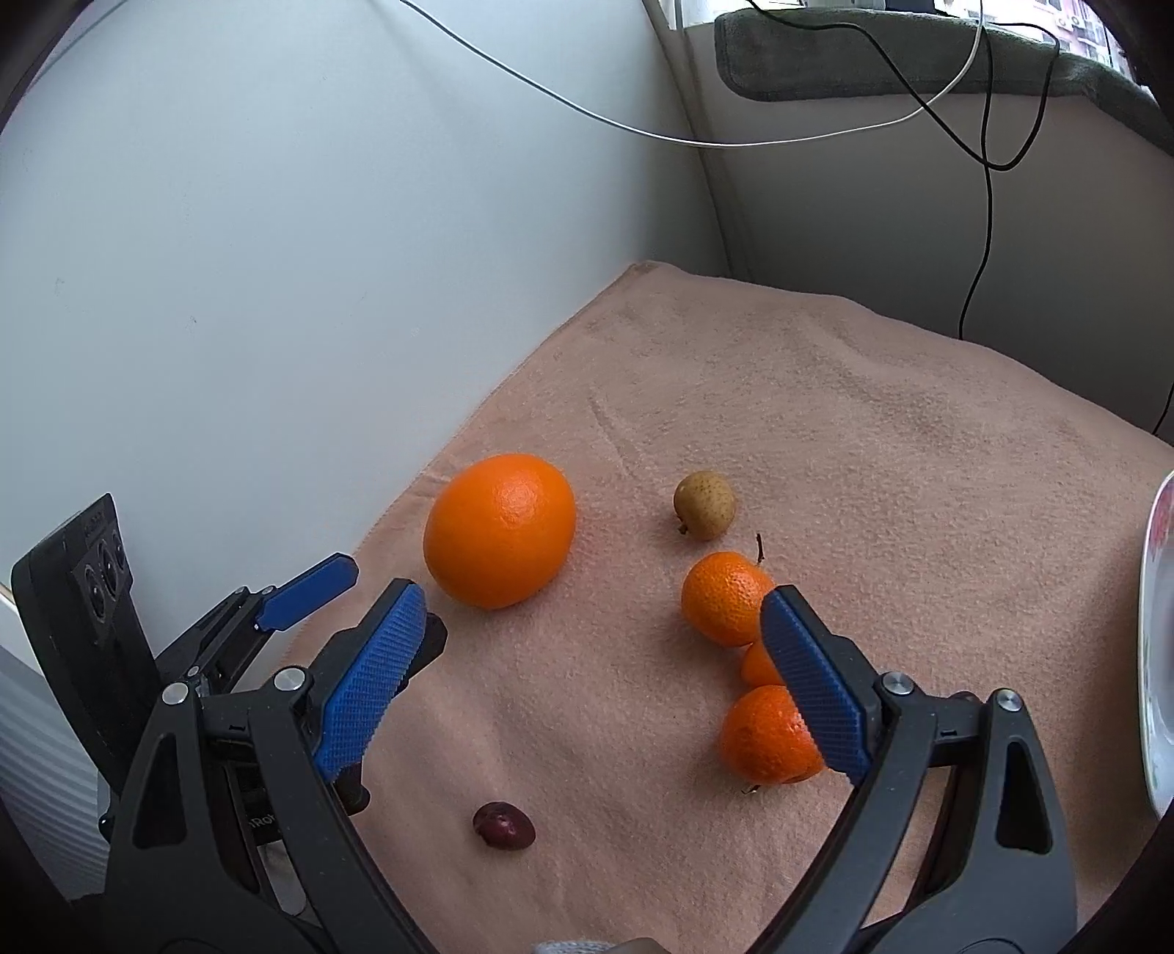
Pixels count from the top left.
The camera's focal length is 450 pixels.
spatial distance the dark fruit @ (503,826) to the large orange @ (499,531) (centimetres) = 12.1
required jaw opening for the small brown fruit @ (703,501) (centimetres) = 2.6
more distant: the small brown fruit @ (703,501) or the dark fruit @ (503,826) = small brown fruit
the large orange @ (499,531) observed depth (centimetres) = 18.0
